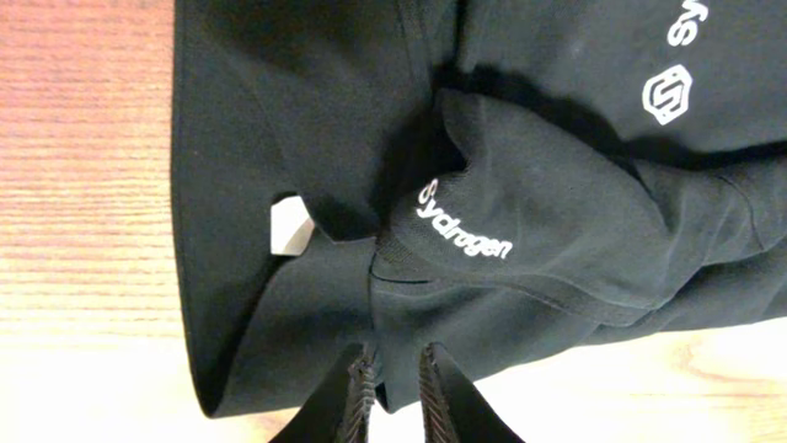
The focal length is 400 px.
Give the 3D coordinates of the white tag relative to the camera origin, in meters, with the axis convention x forward, y left, z up.
(0.173, 0.046, 0.001)
Give the position of the logo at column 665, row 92 in the camera frame (x forward, y left, z up), in meters.
(0.170, -0.115, 0.055)
